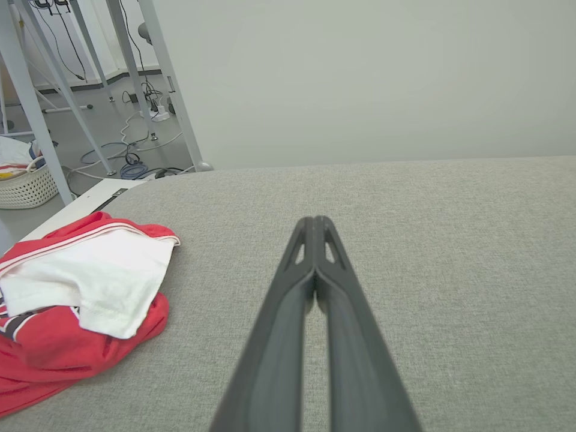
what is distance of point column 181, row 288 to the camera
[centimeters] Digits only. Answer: 28.7
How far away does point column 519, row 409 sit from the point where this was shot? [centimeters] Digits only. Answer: 17.8
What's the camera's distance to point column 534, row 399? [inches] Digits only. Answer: 7.1
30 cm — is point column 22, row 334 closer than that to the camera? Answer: yes
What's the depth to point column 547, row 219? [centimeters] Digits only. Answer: 29.4
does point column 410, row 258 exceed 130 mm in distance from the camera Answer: yes
